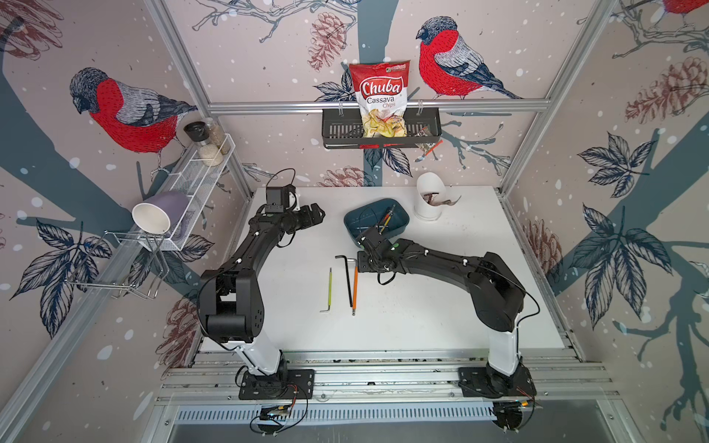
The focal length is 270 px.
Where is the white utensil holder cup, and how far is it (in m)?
(430, 187), 1.076 m
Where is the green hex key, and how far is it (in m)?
(331, 275), 0.964 m
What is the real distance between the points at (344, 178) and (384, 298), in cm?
57.9
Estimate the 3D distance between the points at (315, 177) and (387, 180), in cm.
33.6
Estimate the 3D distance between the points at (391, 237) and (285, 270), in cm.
42.3
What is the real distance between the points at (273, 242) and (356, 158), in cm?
64.6
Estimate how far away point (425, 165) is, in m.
1.205
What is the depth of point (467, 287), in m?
0.500
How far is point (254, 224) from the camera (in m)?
0.642
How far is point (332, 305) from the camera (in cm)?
89.5
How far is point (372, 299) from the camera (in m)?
0.909
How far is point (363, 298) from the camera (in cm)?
91.2
